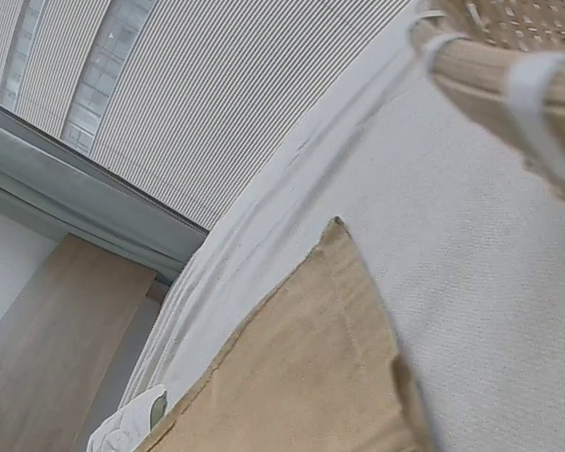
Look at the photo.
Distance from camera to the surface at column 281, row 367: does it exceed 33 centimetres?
no
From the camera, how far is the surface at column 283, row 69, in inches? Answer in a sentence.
In this image, the depth of the surface at column 283, row 69 is roughly 45.0 inches.
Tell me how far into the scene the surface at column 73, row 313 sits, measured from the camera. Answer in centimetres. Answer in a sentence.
The surface at column 73, row 313 is at a depth of 122.4 centimetres.
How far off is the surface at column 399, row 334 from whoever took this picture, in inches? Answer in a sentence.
From where the picture was taken, the surface at column 399, row 334 is about 5.9 inches away.
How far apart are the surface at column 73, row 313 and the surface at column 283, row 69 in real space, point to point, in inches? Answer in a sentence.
A string stretched from the surface at column 73, row 313 to the surface at column 283, row 69 would measure 40.3 inches.
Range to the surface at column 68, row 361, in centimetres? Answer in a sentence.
The distance between the lens and the surface at column 68, row 361 is 109.1 centimetres.
